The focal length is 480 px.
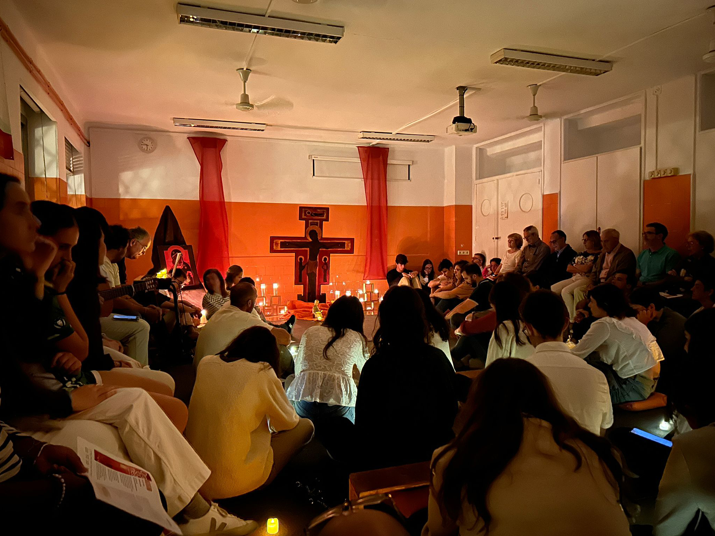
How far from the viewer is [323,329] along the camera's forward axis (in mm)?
2773

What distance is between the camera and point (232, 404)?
2.09m

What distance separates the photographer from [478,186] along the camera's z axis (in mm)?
8998

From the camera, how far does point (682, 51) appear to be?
455cm

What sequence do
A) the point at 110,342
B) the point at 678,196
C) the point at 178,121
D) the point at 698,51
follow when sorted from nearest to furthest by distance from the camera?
the point at 110,342 → the point at 698,51 → the point at 678,196 → the point at 178,121

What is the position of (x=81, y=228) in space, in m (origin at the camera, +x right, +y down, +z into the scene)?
(-1.53, -0.22, 2.66)

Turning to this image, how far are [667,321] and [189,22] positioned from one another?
4.22m

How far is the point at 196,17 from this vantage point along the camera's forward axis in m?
3.51

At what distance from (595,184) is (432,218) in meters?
3.29

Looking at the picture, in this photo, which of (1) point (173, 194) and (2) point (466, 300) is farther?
(1) point (173, 194)

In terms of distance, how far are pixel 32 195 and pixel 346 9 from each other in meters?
3.10

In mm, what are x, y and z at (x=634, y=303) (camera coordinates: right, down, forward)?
(2137, 274, 3696)

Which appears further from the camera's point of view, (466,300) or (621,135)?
(621,135)

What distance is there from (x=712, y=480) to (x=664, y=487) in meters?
0.13

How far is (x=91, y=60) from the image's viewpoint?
4.70 meters

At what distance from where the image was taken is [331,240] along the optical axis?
8.73m

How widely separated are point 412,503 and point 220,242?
6931 mm

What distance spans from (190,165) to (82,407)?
6843 mm

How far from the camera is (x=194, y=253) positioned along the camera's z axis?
7.93 m

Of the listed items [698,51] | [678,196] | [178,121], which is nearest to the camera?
[698,51]

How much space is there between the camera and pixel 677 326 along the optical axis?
356 cm

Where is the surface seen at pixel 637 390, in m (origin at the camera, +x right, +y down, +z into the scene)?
(1.99, 0.87, 3.40)

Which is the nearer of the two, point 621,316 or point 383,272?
point 621,316
